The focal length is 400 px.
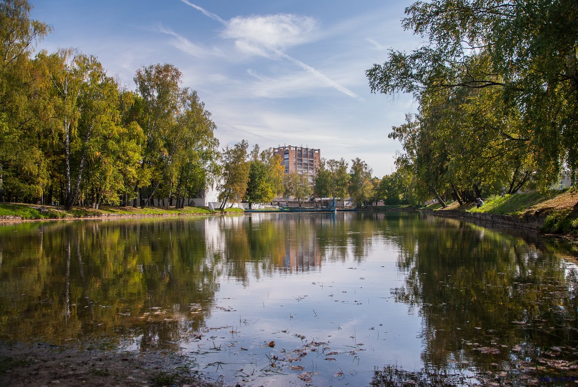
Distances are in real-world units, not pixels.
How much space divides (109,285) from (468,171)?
18.9 metres

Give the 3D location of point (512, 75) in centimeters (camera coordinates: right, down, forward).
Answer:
(741, -393, 1334)

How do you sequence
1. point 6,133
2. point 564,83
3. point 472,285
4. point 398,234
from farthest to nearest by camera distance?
point 6,133, point 398,234, point 564,83, point 472,285

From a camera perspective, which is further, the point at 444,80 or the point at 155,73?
the point at 155,73

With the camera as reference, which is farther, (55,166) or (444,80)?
(55,166)

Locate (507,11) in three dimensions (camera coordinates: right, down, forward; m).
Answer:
(7.39, -6.13, 13.55)

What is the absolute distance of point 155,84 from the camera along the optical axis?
50375 millimetres

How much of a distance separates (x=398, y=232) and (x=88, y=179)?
34.6 m

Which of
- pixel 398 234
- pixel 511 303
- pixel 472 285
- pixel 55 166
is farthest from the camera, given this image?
pixel 55 166

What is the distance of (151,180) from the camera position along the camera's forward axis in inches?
2381

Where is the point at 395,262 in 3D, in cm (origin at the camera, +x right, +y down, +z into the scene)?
(345, 223, 1304)

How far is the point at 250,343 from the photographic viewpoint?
5469 millimetres

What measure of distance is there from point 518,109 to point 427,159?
102ft

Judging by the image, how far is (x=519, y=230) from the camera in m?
24.9

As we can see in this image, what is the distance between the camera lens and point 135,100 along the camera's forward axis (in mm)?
52312

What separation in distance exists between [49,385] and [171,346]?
1584 mm

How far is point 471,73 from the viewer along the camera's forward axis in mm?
17266

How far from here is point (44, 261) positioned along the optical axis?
12.5m

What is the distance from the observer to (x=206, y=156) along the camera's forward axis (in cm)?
6366

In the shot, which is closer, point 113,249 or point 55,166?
point 113,249

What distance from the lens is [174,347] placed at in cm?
527

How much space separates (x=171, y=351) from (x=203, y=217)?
50.9m

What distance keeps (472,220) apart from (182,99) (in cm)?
3819
